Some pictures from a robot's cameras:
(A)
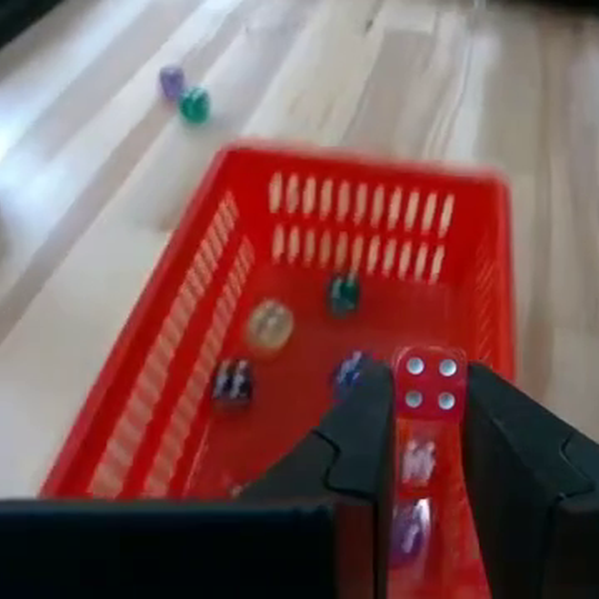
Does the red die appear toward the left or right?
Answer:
right
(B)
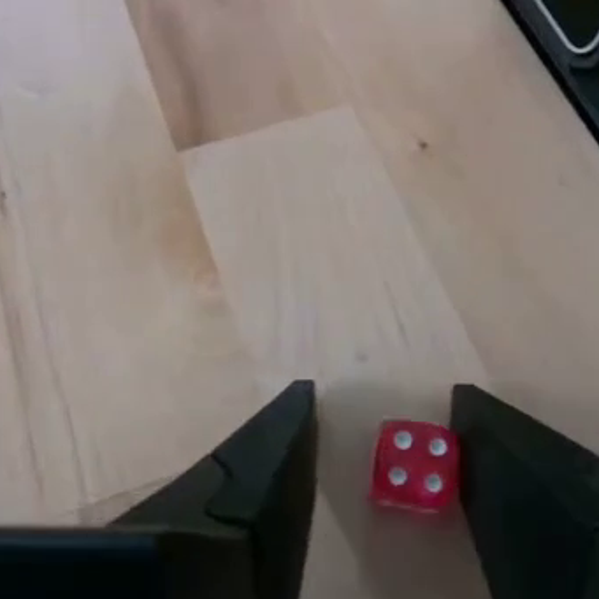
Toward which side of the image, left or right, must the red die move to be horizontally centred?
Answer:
left
